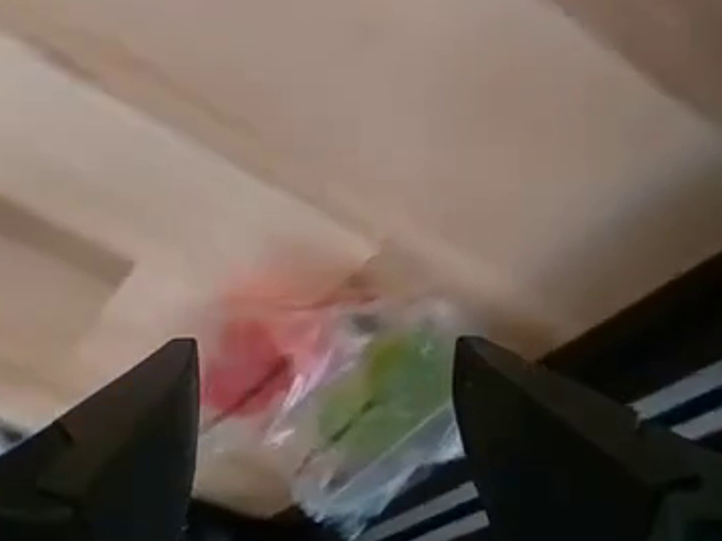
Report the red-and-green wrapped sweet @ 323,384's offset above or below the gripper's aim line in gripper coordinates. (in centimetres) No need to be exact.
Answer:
down 3 cm
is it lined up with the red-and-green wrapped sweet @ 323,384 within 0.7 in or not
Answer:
no
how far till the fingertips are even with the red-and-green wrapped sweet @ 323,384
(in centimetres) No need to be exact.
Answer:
4 cm
